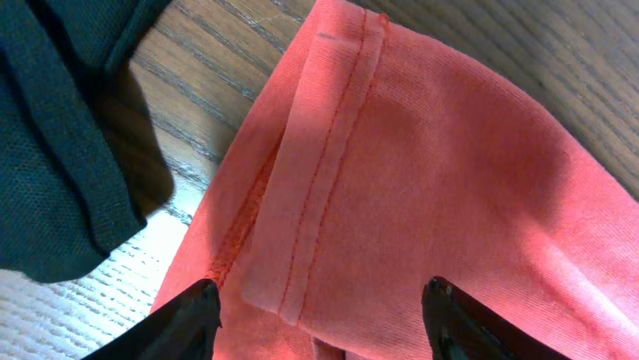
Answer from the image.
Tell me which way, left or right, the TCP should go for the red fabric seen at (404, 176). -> Relative to the end effector, the red fabric falls on the right.
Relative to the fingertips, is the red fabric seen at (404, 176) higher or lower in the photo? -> The red fabric seen at (404, 176) is higher in the photo.
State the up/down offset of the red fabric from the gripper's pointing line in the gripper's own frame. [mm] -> In the eye-in-hand camera, the up/down gap between the gripper's aim and the red fabric is 27 millimetres up.
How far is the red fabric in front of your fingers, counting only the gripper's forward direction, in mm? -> For the fingertips to be even with the red fabric, the arm must advance 24 millimetres.
